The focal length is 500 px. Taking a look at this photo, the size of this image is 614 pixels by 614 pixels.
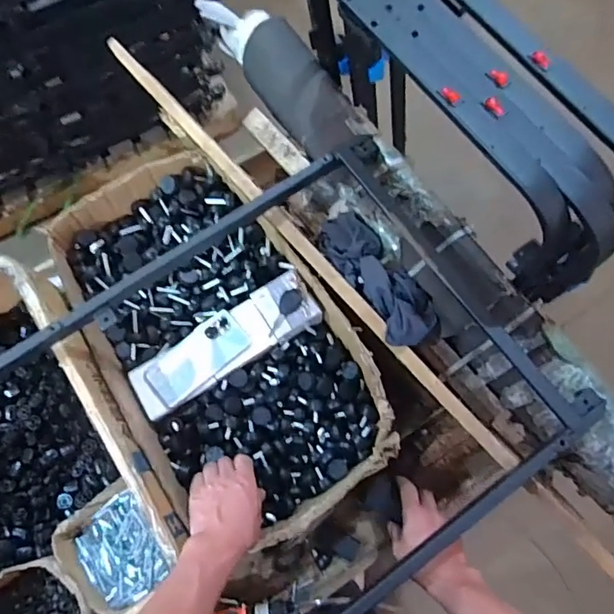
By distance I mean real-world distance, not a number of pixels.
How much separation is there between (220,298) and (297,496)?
1.103 feet

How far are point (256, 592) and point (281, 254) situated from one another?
527 mm

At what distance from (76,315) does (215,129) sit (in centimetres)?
126.4

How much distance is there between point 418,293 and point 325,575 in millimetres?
464

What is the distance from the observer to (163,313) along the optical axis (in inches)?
32.23

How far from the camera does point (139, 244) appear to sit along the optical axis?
855 mm

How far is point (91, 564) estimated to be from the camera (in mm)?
712

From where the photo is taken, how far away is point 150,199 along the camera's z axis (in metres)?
0.848

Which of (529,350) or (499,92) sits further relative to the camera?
(529,350)

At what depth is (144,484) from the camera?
2.066 ft

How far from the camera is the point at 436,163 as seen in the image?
1694 mm

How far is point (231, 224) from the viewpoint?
68.9cm

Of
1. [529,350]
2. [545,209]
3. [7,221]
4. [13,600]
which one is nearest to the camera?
[545,209]

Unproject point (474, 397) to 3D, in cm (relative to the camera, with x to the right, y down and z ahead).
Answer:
(22.6, 12.2, 67.1)

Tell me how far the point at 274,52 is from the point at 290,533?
0.762 meters

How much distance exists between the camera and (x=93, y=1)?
1.211 m

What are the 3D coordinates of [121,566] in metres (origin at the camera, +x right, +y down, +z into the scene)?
(-0.262, 0.365, 0.701)

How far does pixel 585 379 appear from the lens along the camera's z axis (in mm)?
635

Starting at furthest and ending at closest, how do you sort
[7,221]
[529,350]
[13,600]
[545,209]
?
[7,221] > [13,600] > [529,350] > [545,209]

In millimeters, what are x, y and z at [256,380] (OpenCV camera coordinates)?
(-78, 112, 765)

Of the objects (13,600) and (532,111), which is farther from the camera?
(13,600)

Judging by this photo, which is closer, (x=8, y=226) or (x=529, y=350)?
(x=529, y=350)

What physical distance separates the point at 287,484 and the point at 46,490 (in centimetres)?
36.0
